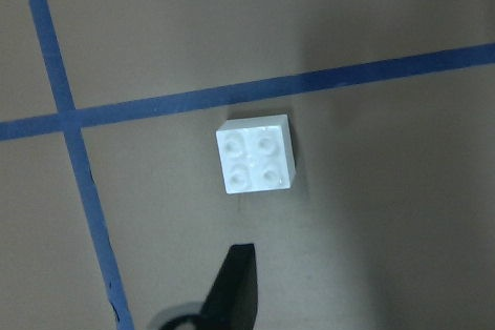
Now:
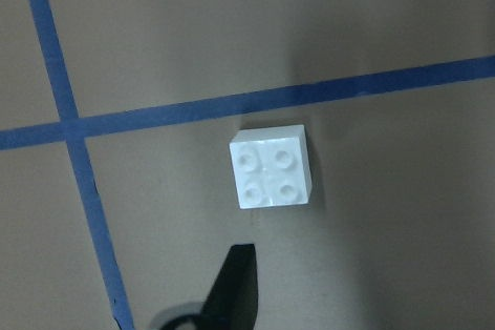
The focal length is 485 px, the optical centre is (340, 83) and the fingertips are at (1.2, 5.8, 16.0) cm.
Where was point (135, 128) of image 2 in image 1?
[129, 119]
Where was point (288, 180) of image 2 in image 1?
[271, 165]
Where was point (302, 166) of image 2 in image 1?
[284, 152]
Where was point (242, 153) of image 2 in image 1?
[228, 141]
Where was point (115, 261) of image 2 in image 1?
[111, 248]
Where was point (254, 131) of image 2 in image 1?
[240, 121]
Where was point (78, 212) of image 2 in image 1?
[74, 201]
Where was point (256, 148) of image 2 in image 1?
[241, 136]
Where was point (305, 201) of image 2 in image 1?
[288, 186]
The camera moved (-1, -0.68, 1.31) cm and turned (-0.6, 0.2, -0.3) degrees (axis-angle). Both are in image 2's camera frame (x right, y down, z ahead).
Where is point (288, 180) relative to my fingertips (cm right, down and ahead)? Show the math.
Match in image 1: (271, 165)
Lens distortion: small
Corrected for the turn = (271, 165) rotated by (0.6, -0.2, 0.3) degrees = (269, 159)
Shift in y = 159 - 180 = -21 px
Pixels from centre = 159 - 83 = 76 px
Depth = (focal length * move down - pixels from centre * move ahead) / shift = (485 * (-0.68) - 76 * 1.31) / (-21) = (-329.8 - 99.56) / (-21) = -429.36 / (-21) = 20.4 cm
Right of the camera = (x - centre x) * depth / focal length = (288 - 340) * 20.4 / 485 = -2.2 cm
Down from the camera = (y - centre y) * depth / focal length = (180 - 83) * 20.4 / 485 = 4.1 cm
Offset = (right, down, depth) - fingertips = (-2.2, 4.1, 20.4) - (1.2, 5.8, 16.0) = (-3.4, -1.7, 4.4) cm
Between the fingers? no
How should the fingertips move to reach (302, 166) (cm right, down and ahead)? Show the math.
Match in image 1: (284, 152)
Lens distortion: small
Corrected for the turn = (284, 152) rotated by (0.6, -0.2, 0.3) degrees = (282, 147)
Shift in x = 282 - 302 = -20 px
Pixels from centre = 282 - 340 = -58 px
Depth = (focal length * move right - pixels from centre * move ahead) / shift = (485 * (-1) - (-58) * 1.31) / (-20) = (-485 - (-75.98)) / (-20) = -409.02 / (-20) = 20.5 cm
Right of the camera = (x - centre x) * depth / focal length = (302 - 340) * 20.5 / 485 = -1.6 cm
Down from the camera = (y - centre y) * depth / focal length = (166 - 83) * 20.5 / 485 = 3.5 cm
Offset = (right, down, depth) - fingertips = (-1.6, 3.5, 20.5) - (1.2, 5.8, 16.0) = (-2.8, -2.3, 4.5) cm
Between the fingers? no
